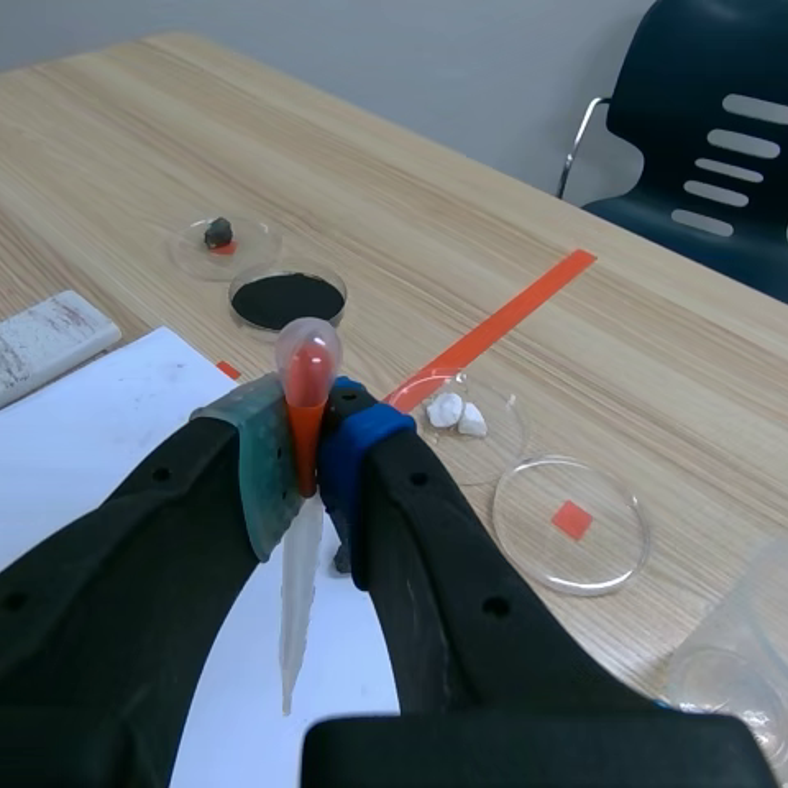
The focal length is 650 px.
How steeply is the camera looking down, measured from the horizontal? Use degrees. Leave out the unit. 47
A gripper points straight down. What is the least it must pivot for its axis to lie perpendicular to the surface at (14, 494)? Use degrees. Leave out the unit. 0
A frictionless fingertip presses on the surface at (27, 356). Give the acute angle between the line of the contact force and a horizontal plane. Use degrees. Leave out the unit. 89
